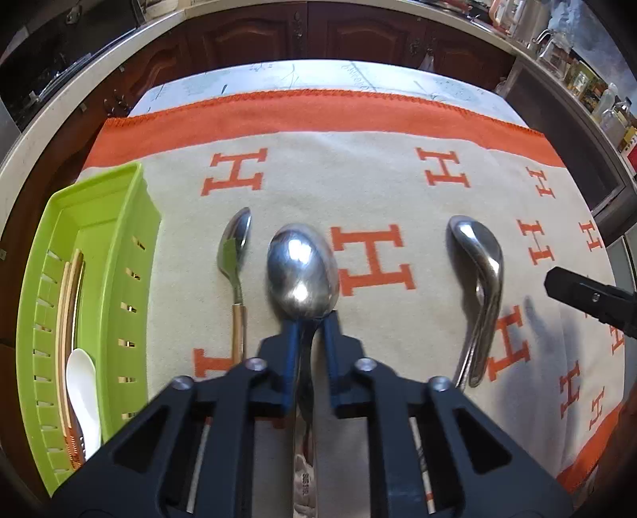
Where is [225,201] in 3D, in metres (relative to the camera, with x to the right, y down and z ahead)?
(-0.061, -0.034, 0.162)

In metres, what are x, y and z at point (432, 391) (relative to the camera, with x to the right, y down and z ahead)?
(0.037, 0.044, 0.060)

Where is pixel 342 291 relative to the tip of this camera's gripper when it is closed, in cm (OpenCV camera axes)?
(1.7, -1.2, 0.7)

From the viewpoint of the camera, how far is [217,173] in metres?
0.173

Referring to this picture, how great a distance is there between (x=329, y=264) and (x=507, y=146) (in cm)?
29.4

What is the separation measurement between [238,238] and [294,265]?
4.3cm

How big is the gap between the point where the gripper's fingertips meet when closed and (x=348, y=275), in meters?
0.031

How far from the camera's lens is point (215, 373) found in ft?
0.376

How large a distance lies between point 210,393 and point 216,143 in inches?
7.67

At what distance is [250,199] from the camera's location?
0.163 meters

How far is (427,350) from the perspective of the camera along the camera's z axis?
0.122 metres

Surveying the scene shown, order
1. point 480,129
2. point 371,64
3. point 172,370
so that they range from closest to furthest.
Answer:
1. point 172,370
2. point 480,129
3. point 371,64

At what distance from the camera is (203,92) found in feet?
0.809

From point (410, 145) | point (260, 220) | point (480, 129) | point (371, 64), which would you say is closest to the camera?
point (260, 220)

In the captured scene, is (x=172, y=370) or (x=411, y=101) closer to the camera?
(x=172, y=370)

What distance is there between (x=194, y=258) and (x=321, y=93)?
21.2 centimetres

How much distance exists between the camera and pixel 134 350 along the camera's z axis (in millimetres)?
104

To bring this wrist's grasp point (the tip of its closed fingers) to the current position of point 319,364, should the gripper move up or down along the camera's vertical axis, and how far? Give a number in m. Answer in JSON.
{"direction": "down", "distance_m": 0.024}

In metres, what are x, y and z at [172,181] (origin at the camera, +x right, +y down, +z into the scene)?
(-0.114, -0.056, 0.171)

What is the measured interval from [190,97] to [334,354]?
332 mm

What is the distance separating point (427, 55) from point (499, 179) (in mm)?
688

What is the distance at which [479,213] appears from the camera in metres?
0.166

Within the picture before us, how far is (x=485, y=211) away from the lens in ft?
0.549

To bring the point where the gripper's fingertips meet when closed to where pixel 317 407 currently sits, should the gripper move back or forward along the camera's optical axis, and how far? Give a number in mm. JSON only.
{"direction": "back", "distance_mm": 21}

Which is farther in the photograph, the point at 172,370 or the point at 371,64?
the point at 371,64

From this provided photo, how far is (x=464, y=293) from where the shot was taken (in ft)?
0.450
